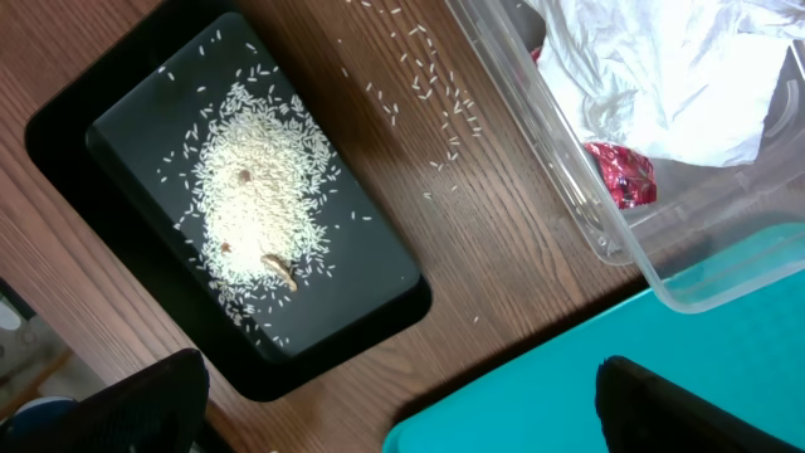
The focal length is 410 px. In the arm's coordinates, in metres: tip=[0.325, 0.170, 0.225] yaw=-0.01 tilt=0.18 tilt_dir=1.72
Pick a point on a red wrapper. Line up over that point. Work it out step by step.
Red wrapper: pixel (627, 169)
Going straight down, the gripper lands at: (412, 188)
Offset right in the picture ≈ 0.150 m
Offset up in the picture ≈ 0.021 m
Picture right, in the arm's axes = (cos(yaw), sin(yaw)) = (cos(-0.01), sin(-0.01)) = (1.000, -0.010)
Picture up, in the arm's axes = (-sin(yaw), cos(yaw)) = (0.010, 1.000)
Move = offset right · picture right + offset up · picture up = 0.150 · (1.000, -0.010) + 0.021 · (0.010, 1.000) = (0.150, 0.019) m
New position = tip + move = (0.325, 0.170) + (0.150, 0.019) = (0.475, 0.189) m
Length of the move = √(0.150² + 0.019²) = 0.151 m
Lined up before moving (within 0.02 m)? 0.151 ≥ 0.02, so no
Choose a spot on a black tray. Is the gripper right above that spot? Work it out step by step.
Black tray: pixel (110, 126)
Going straight down, the gripper lands at: (412, 188)
Offset right in the picture ≈ -0.234 m
Offset up in the picture ≈ 0.045 m
Picture right, in the arm's axes = (cos(yaw), sin(yaw)) = (cos(-0.01), sin(-0.01)) = (1.000, -0.010)
Picture up, in the arm's axes = (-sin(yaw), cos(yaw)) = (0.010, 1.000)
Move = offset right · picture right + offset up · picture up = -0.234 · (1.000, -0.010) + 0.045 · (0.010, 1.000) = (-0.234, 0.047) m
New position = tip + move = (0.325, 0.170) + (-0.234, 0.047) = (0.091, 0.217) m
Length of the move = √((-0.234)² + 0.047²) = 0.239 m
Lined up (within 0.02 m)? 0.239 ≥ 0.02, so no
